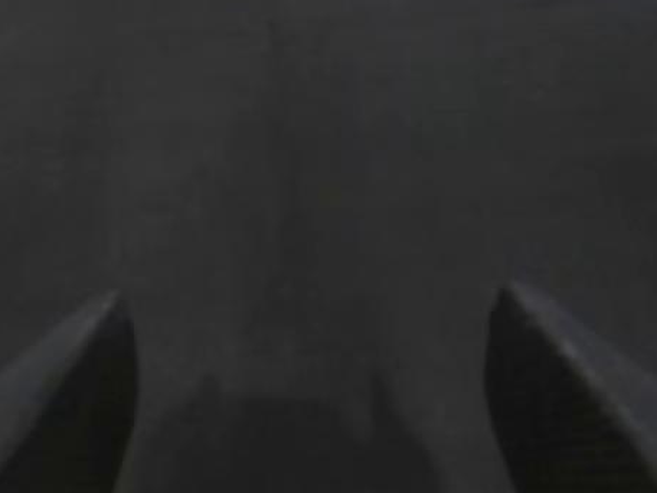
How far does the surface at (225, 113) lie from the point of view of this shot? In cm, please.
From the viewpoint of this photo, the surface at (225, 113) is 36.4cm away.
Camera-to-surface at (468, 307) range? In cm, please.
The distance from the camera to the surface at (468, 307) is 29.8cm.
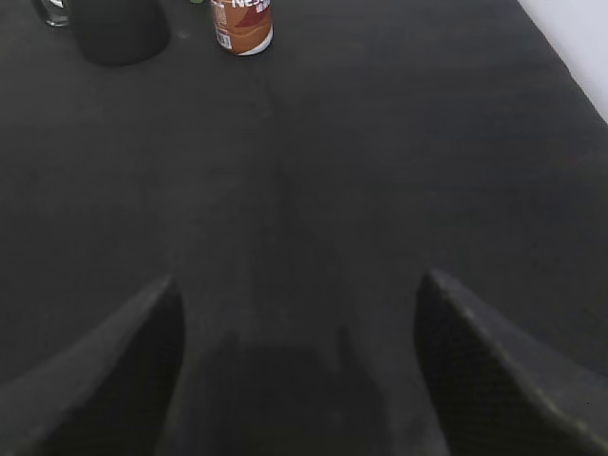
How far does the surface at (583, 307) lie from the point of view of this shot? In cm, please.
From the viewpoint of this photo, the surface at (583, 307) is 28.1cm away.
Camera-to-surface at (327, 249) range? In cm, please.
The distance from the camera to the surface at (327, 249) is 31.5cm.
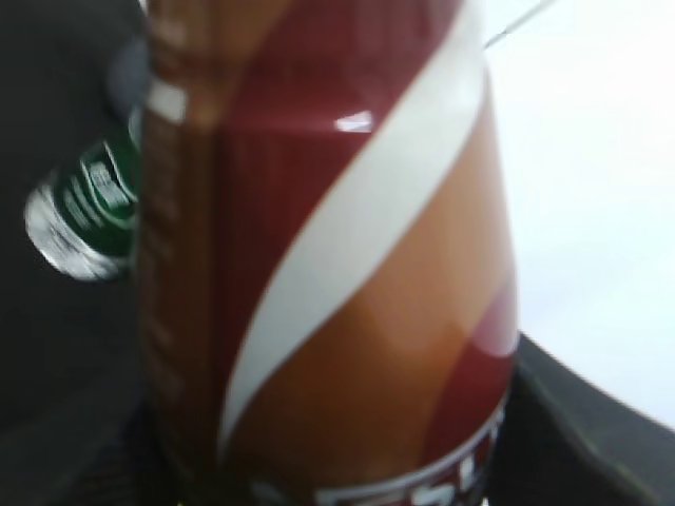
How far does the surface at (49, 425) lie from the point of view of this shot? In cm, please.
From the viewpoint of this photo, the surface at (49, 425) is 6.8cm away.
Camera-to-surface at (85, 225) range? In cm, please.
The distance from the camera to the surface at (85, 225) is 24.8cm.
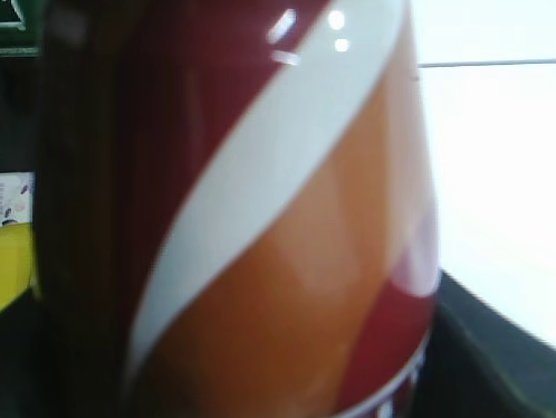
How far does the surface at (523, 163) lie from the point of view of this shot? In cm, please.
From the viewpoint of this photo, the surface at (523, 163) is 43.3cm away.
Camera-to-surface at (537, 197) range? In cm, please.
The distance from the camera to the surface at (537, 197) is 43.5cm.
